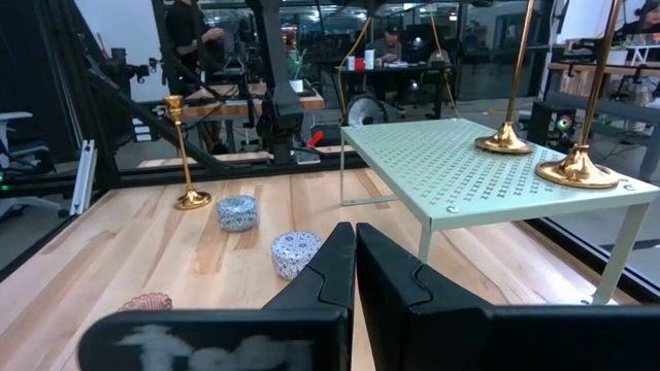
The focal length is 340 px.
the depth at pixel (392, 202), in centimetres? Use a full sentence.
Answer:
The range from the camera to pixel (392, 202) is 60 cm.
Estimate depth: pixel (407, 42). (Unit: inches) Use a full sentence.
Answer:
In camera coordinates, pixel (407, 42) has a depth of 171 in.
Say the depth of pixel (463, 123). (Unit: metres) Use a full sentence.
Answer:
The estimated depth of pixel (463, 123) from the camera is 0.55 m.
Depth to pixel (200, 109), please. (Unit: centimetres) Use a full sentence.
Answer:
From the lens, pixel (200, 109) is about 164 cm away.
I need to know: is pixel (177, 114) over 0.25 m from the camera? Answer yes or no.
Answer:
Yes.
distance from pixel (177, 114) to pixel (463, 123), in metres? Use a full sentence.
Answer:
The distance from pixel (177, 114) to pixel (463, 123) is 0.47 m.
